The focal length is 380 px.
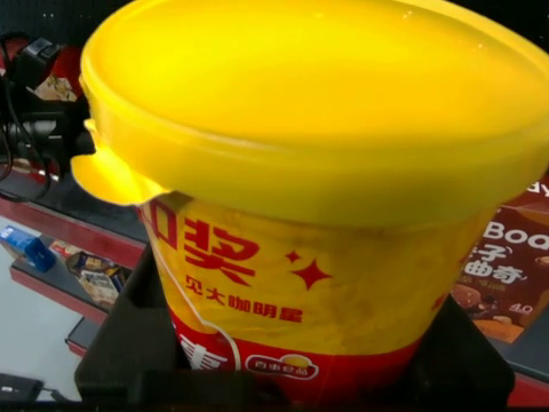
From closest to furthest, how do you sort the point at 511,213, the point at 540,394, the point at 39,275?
the point at 511,213 < the point at 540,394 < the point at 39,275

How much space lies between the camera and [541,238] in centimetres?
22.5

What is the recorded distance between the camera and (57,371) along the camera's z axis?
1271mm

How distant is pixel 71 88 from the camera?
1.921ft

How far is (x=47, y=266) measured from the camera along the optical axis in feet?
3.01

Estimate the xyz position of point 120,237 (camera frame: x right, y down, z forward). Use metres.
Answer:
(-0.210, 0.043, 0.496)

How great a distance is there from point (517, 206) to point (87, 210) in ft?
1.71

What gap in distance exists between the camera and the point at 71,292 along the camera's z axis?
88.4 centimetres

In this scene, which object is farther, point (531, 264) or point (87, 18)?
point (87, 18)

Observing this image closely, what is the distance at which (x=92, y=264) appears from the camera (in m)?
0.77

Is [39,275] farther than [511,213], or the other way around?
[39,275]

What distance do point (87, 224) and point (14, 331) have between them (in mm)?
1235

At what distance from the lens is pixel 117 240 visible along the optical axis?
1.632 ft

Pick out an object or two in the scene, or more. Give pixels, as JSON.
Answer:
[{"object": "yellow lid", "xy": [327, 103]}]

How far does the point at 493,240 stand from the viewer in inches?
9.43

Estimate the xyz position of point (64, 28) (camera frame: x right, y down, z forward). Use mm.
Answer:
(-385, -327, 652)

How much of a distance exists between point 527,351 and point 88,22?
76.5cm

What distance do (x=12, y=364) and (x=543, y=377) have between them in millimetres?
1598
